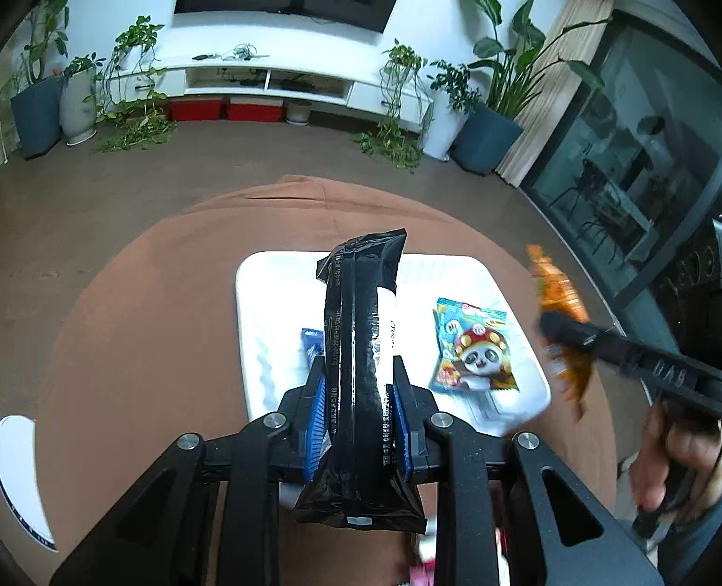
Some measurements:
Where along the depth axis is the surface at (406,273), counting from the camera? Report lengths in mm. 327
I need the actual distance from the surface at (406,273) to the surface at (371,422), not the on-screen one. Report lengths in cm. 24.5
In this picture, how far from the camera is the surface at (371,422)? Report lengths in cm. 9.7
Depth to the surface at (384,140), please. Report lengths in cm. 164.9
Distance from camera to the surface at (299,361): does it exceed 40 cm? nope
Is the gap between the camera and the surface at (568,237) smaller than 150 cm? nope
